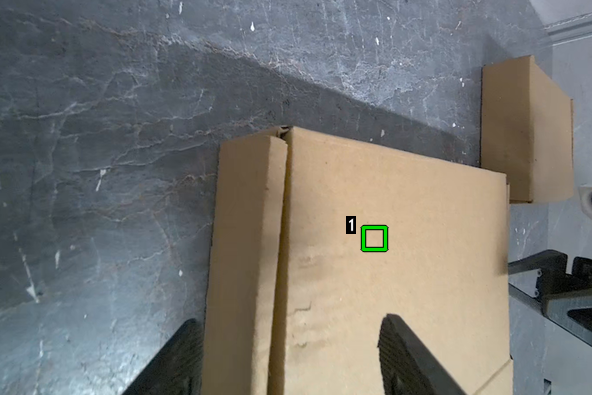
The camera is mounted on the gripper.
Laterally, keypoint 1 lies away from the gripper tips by 4 centimetres right.
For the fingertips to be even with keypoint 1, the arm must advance 6 centimetres.
